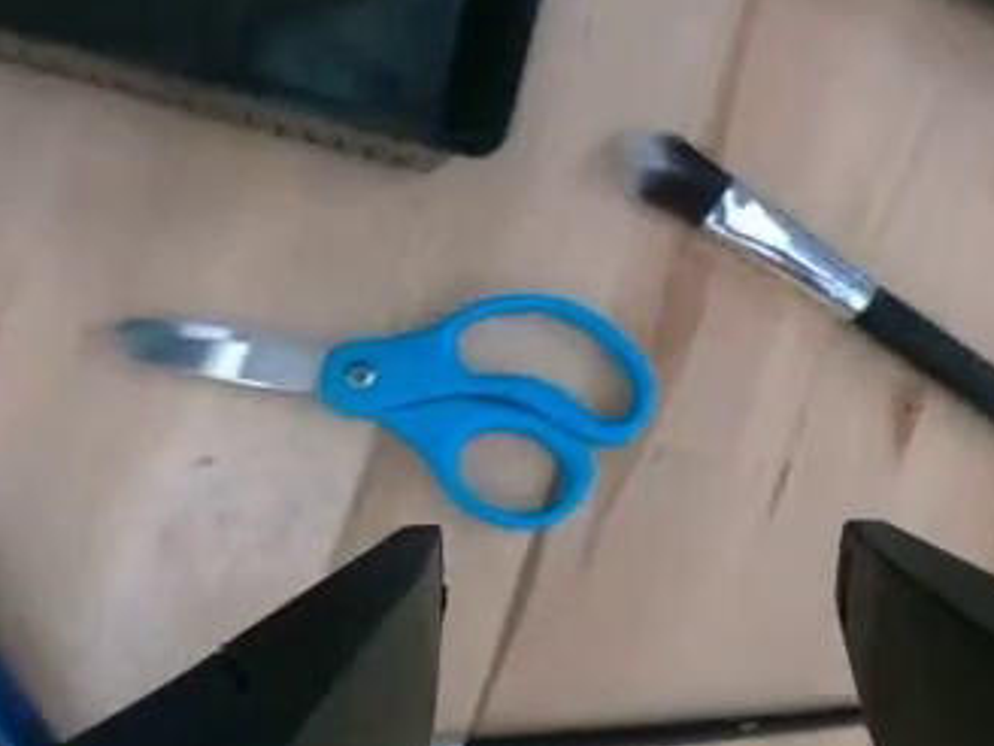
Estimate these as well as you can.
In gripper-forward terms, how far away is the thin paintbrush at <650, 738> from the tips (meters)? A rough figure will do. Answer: It's 0.10 meters.
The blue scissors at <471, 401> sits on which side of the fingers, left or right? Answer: The blue scissors at <471, 401>? left.
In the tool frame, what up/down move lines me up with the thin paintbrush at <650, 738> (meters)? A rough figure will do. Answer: The gripper should go 0.10 meters down.
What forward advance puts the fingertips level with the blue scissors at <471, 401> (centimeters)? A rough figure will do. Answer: Looks like 13 centimeters.
